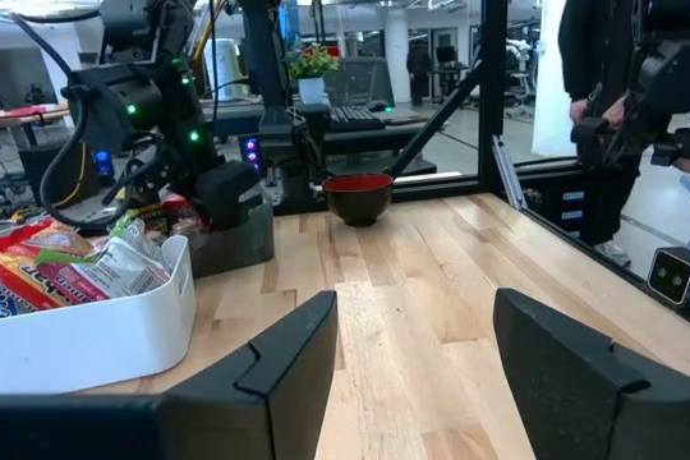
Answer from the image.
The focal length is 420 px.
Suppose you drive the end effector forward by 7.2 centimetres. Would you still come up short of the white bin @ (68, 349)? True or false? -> True.
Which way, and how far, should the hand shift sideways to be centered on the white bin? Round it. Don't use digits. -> Twenty-six centimetres left.
